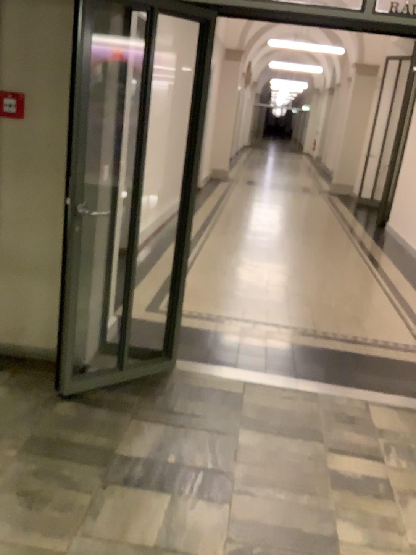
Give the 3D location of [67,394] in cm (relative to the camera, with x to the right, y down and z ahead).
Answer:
(-77, 64, 336)

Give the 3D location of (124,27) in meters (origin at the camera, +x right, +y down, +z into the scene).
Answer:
(-0.46, -1.38, 3.45)

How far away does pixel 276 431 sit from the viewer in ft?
10.9

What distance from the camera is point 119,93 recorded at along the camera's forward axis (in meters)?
3.63

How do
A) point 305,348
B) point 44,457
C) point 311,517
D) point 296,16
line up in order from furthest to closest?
point 305,348 > point 296,16 > point 44,457 > point 311,517

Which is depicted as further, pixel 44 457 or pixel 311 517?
pixel 44 457

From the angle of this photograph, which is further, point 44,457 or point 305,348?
point 305,348

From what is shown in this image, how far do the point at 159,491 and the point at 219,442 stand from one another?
1.76 ft

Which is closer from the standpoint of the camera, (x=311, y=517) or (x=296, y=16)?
(x=311, y=517)

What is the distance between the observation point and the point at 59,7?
330 centimetres

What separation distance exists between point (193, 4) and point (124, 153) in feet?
3.11

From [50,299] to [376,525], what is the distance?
2202 millimetres

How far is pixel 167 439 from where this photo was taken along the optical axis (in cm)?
308

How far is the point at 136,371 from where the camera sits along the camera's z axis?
367 cm

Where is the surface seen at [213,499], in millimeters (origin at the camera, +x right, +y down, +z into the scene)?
(25, 975, 2660)

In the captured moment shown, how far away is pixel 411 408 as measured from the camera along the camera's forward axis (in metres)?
3.78

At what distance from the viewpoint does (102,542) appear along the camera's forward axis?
2305 millimetres

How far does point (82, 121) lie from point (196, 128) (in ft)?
2.46

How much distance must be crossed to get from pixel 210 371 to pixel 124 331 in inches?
26.0

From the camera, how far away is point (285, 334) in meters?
4.77

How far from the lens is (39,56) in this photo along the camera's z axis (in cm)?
337

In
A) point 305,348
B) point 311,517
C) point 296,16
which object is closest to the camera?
point 311,517

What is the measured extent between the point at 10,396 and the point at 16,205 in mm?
1099
